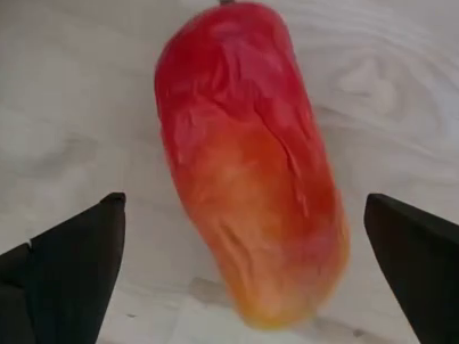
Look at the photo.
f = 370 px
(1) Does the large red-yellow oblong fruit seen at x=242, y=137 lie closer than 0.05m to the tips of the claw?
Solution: yes
